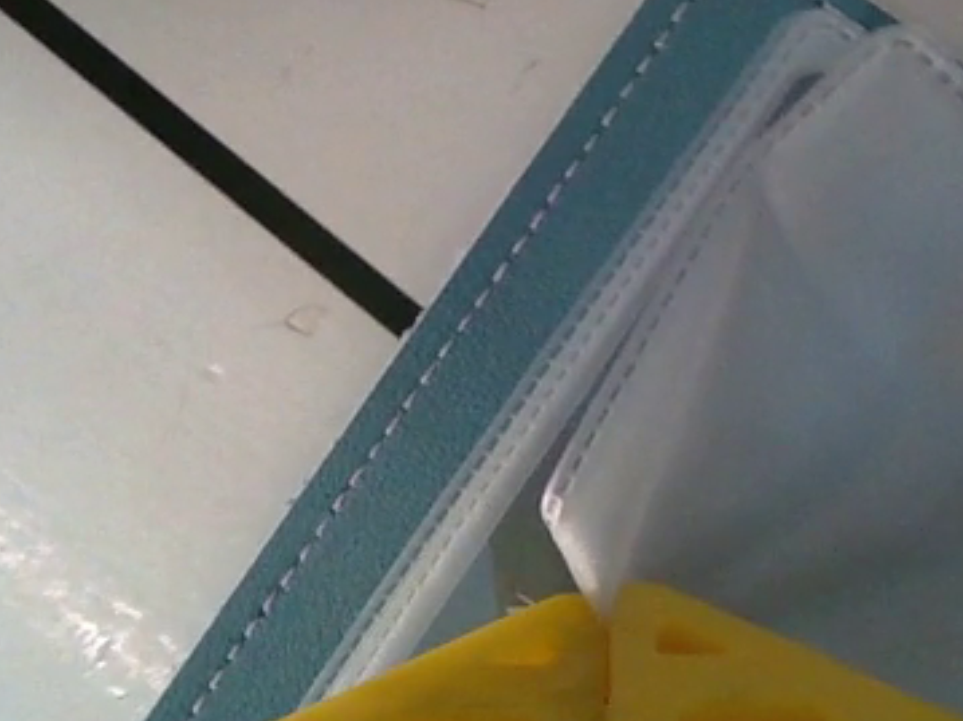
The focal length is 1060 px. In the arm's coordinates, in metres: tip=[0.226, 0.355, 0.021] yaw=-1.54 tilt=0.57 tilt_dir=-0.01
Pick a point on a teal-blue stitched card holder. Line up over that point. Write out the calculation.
Teal-blue stitched card holder: at (392, 467)
Where the gripper would land: (599, 626)
Offset right in the image: about -0.020 m
Offset up in the image: about 0.016 m
Image right, in the arm's axes = (cos(yaw), sin(yaw)) = (cos(-1.54), sin(-1.54)) = (0.031, -1.000)
Image up, in the arm's axes = (-sin(yaw), cos(yaw)) = (1.000, 0.031)
Move = offset right * image right + offset up * image up = -0.020 * (0.031, -1.000) + 0.016 * (1.000, 0.031) = (0.015, 0.020) m
Target = tip + move = (0.226, 0.355) + (0.015, 0.020) = (0.241, 0.375) m
Distance to move = sqrt(0.015^2 + 0.020^2) = 0.025 m
Lined up before moving (within 0.02 m)? 0.025 >= 0.02, so no
